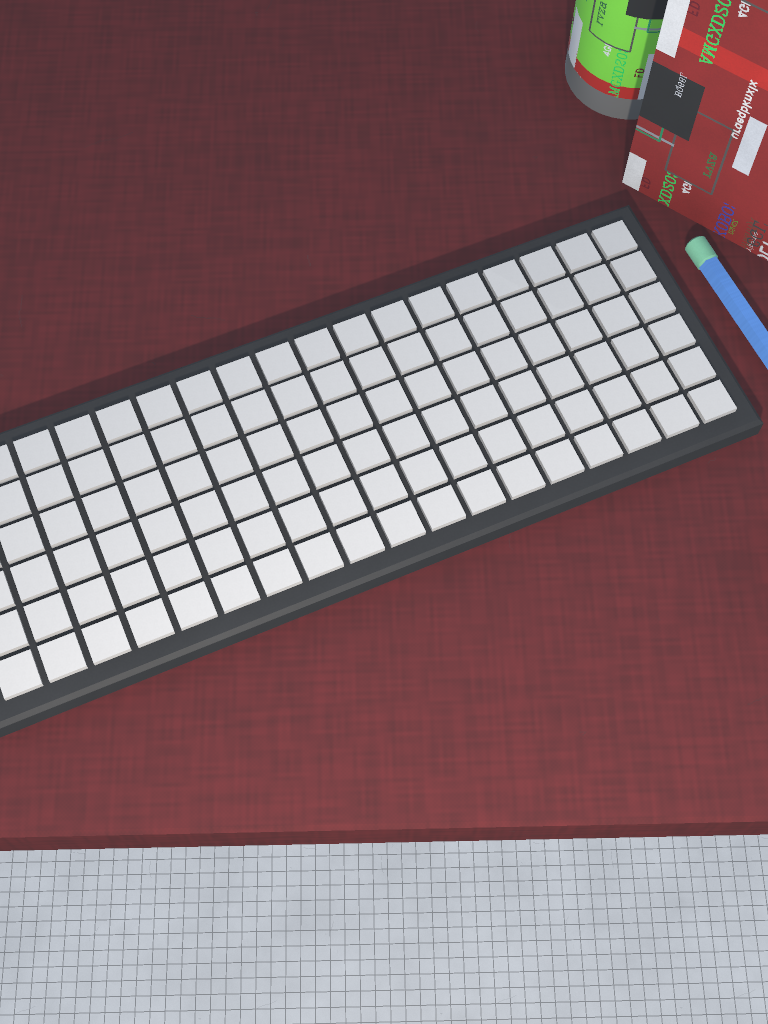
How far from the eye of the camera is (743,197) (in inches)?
25.79

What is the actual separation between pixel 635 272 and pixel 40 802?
35.5 cm

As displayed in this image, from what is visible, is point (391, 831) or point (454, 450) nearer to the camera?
point (391, 831)

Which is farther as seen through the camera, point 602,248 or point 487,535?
point 602,248

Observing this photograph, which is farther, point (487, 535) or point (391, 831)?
point (487, 535)

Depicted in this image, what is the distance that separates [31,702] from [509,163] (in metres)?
0.351

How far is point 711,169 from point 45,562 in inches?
13.80

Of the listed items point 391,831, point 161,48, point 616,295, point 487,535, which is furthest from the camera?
point 161,48

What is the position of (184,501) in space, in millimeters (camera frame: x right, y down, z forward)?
(-86, -5, 610)

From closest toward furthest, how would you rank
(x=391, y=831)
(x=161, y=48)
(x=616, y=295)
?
1. (x=391, y=831)
2. (x=616, y=295)
3. (x=161, y=48)

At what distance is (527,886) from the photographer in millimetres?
1211

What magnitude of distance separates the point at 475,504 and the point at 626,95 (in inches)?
9.40

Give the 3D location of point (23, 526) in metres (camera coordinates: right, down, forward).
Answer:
(-0.154, 0.006, 0.601)

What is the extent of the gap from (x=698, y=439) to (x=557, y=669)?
123mm

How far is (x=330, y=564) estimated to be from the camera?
23.41 inches

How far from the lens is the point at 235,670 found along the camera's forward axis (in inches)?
23.34

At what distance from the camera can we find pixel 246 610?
1.933 feet

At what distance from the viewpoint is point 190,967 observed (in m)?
1.182

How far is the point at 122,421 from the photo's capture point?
0.623m

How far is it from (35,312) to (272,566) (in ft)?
0.595

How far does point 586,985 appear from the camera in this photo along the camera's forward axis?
1178 mm

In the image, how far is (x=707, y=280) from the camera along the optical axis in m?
0.669

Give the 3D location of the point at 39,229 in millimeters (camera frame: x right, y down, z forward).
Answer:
(-168, -138, 686)
